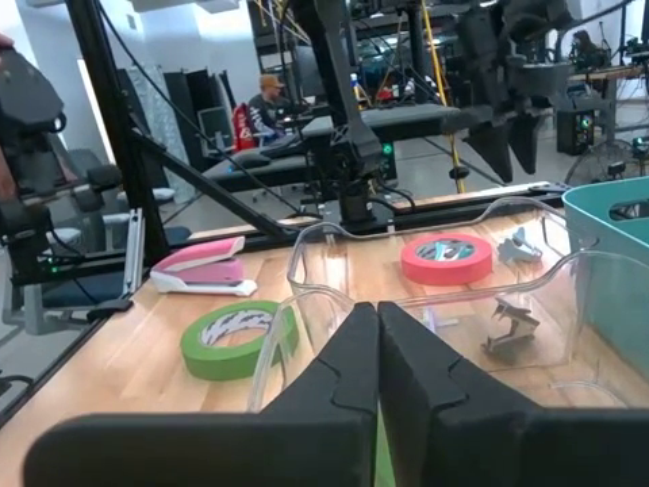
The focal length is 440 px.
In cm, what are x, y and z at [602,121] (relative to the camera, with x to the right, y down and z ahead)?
(263.4, -115.9, 405.7)

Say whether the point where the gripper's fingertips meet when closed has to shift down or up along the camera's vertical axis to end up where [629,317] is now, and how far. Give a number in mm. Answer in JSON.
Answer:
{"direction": "down", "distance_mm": 36}

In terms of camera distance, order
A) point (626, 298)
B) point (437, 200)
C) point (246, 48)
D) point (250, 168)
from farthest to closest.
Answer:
point (246, 48), point (250, 168), point (437, 200), point (626, 298)

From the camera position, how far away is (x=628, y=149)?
335.9 centimetres

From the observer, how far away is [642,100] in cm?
429.4

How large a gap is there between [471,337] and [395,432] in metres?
0.36

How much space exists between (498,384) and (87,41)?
2.458 ft

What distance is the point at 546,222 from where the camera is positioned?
2.195 ft

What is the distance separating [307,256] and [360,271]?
11.7 centimetres

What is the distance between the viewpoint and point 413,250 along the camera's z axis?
0.60 metres

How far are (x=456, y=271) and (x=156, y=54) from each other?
516.6cm

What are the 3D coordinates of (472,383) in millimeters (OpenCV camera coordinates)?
(23, 21, 66)

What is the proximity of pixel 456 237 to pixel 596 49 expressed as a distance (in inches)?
187.59

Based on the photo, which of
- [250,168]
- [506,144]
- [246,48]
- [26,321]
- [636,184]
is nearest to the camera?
[636,184]

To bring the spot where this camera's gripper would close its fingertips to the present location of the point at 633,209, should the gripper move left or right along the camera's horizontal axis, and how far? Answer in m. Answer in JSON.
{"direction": "right", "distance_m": 0.296}

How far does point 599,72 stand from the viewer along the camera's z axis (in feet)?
13.10

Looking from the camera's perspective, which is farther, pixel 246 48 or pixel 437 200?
pixel 246 48

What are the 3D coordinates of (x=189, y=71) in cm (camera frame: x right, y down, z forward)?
(-148.2, -190.7, 490.4)

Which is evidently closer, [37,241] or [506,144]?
[506,144]

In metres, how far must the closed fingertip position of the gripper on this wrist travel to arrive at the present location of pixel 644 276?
0.27

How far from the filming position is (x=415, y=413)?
0.230ft

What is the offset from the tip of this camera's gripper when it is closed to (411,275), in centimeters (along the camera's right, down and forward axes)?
(9.9, 2.2, 45.6)

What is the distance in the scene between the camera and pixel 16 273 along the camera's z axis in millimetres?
794

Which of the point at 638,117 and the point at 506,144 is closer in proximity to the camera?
the point at 506,144

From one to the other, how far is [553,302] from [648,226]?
0.13 meters

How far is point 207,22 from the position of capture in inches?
187.63

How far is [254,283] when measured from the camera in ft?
2.04
